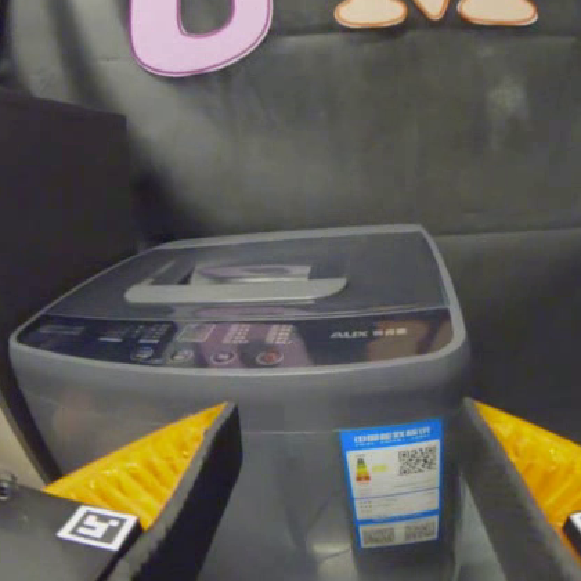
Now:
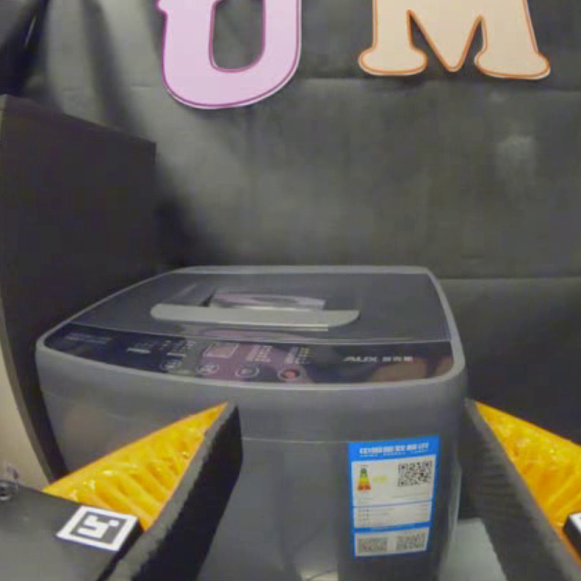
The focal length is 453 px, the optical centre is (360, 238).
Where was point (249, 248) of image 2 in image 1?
[234, 216]
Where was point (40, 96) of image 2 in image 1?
[9, 81]
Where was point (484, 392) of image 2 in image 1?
[491, 354]
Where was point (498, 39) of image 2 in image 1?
out of view
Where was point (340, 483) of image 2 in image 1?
[340, 470]
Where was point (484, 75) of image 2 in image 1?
[469, 22]
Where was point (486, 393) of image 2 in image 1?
[493, 355]
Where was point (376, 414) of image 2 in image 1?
[373, 395]
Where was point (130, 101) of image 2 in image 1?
[100, 77]
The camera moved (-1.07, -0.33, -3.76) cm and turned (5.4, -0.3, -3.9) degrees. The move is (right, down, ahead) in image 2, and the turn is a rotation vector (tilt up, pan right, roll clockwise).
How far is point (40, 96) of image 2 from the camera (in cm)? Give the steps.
Same point in image 1: (9, 81)
Lens distortion: too large to triangulate
Depth ≈ 68.6 cm
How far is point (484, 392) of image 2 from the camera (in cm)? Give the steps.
Same point in image 1: (491, 354)
Lens distortion: too large to triangulate
Depth ≈ 75.5 cm
